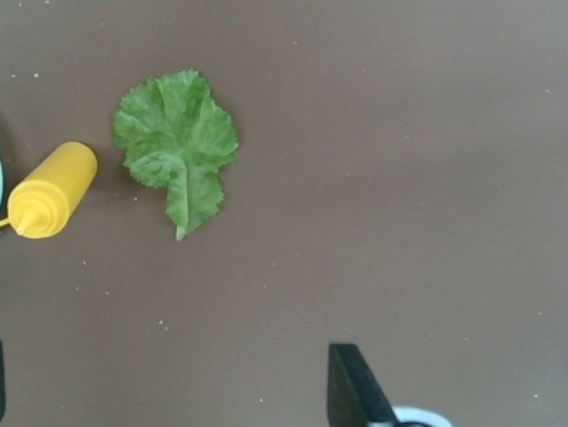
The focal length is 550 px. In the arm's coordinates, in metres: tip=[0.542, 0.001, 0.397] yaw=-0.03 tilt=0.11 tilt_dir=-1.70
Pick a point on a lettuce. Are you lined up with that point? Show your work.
Lettuce: at (176, 143)
Where the gripper would land: (196, 129)
Gap right in the picture ≈ -0.021 m
Gap up in the picture ≈ -0.014 m
Picture right, in the arm's axes = (cos(yaw), sin(yaw)) = (cos(-0.03), sin(-0.03)) = (1.000, -0.030)
Picture up, in the arm's axes = (-sin(yaw), cos(yaw)) = (0.030, 1.000)
Move = gap right × picture right + gap up × picture up = -0.021 × (1.000, -0.030) + (-0.014) × (0.030, 1.000) = (-0.021, -0.013) m
New position = tip + move = (0.542, 0.001) + (-0.021, -0.013) = (0.521, -0.012) m
Distance to move = √((-0.021)² + (-0.013)²) = 0.025 m
Lined up (within 0.02 m)? 0.025 ≥ 0.02, so no
